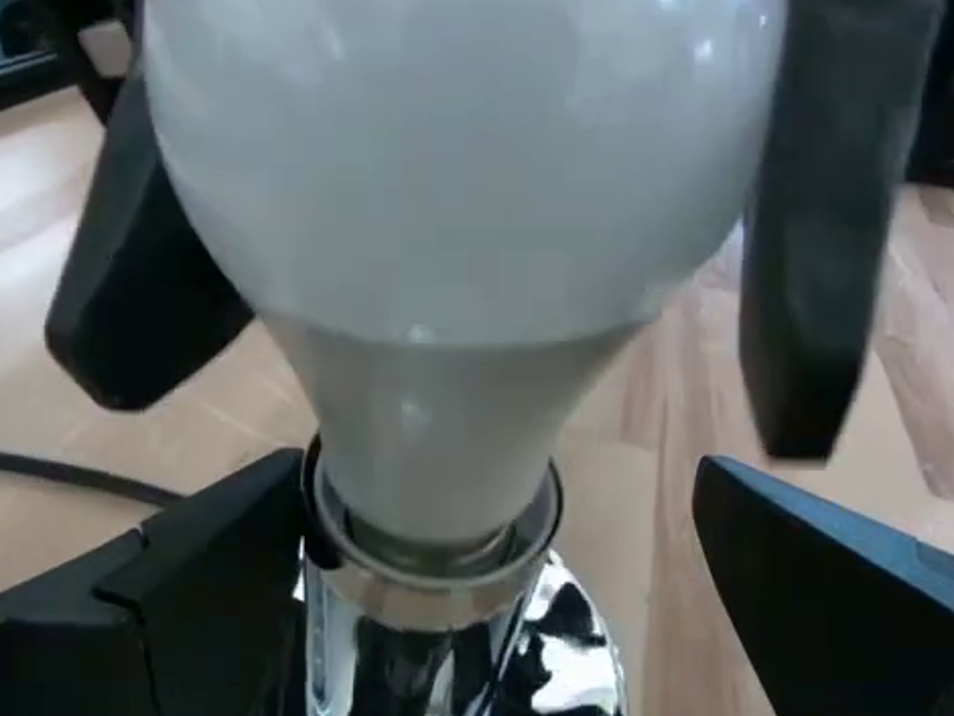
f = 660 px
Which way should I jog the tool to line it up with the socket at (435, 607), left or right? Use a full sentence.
Relative to the gripper, the socket at (435, 607) is on the left.
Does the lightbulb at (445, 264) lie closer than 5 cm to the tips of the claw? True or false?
false
